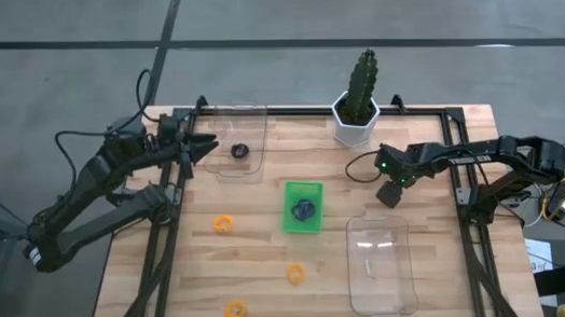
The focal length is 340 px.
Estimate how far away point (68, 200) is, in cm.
71.4
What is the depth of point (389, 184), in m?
1.008
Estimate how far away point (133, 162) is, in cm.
72.5
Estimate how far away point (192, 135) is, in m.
0.839
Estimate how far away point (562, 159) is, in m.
0.670
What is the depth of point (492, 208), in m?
0.886
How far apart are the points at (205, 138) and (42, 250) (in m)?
0.412
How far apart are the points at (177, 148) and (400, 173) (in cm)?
58.0
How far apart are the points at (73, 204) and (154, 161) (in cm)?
17.8
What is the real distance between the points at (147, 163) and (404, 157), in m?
0.619
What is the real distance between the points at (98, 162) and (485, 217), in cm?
94.8
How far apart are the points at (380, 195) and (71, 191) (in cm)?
74.6
